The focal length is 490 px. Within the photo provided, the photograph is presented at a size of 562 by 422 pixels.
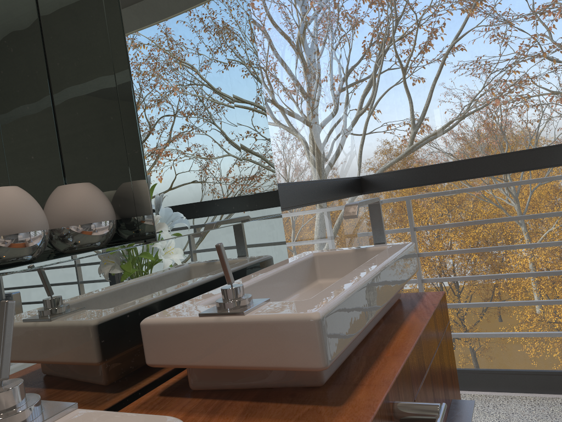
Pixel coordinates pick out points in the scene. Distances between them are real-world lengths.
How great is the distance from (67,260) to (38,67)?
0.49 metres

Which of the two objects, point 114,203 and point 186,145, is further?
point 186,145

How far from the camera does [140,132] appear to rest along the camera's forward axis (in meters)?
0.99

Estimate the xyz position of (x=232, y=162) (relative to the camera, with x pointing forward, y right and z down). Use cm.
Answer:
(130, -13, -11)

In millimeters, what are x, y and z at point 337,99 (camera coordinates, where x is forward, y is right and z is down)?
(14254, 1664, -3129)

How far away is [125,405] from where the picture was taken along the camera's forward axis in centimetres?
89

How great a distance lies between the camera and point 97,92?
1032 millimetres

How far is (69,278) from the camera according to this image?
0.82 m

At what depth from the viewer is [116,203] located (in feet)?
3.39

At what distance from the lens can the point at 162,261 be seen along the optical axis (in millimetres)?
1026

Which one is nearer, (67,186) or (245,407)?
(245,407)

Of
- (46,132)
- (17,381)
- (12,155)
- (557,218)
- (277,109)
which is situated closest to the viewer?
(17,381)

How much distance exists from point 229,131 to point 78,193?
48 cm

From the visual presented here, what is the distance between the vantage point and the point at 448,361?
1.26 meters

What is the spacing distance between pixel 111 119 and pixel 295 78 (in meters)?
11.0

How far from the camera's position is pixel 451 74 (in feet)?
14.2

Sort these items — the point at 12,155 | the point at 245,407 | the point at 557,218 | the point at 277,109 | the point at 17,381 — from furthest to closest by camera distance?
the point at 557,218 > the point at 277,109 > the point at 12,155 > the point at 245,407 > the point at 17,381

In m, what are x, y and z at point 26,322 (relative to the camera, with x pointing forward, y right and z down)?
(0.74, -0.39, 0.18)

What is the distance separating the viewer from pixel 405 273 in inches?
48.2

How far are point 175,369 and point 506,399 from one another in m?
1.75

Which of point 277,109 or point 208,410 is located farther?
point 277,109

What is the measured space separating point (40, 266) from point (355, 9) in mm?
18123

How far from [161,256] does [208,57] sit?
542 mm
